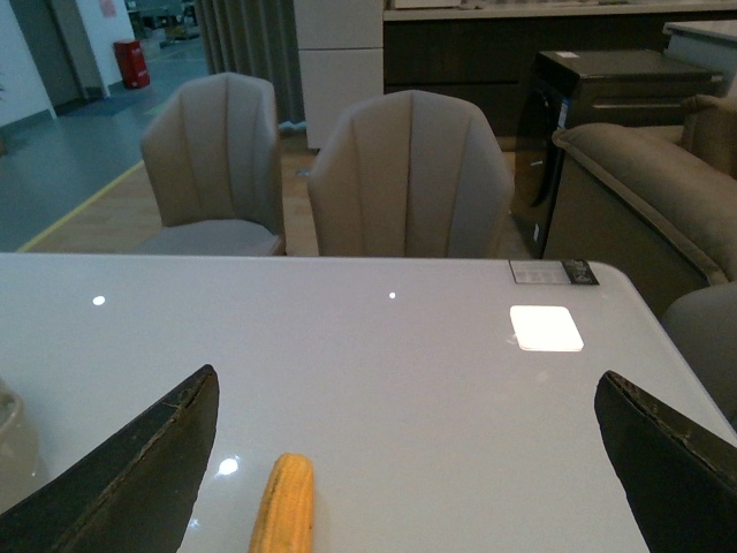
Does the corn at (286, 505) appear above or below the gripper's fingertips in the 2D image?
Below
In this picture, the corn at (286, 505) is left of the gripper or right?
Left
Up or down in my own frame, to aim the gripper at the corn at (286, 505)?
Down
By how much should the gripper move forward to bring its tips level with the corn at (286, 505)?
Approx. 15.1cm
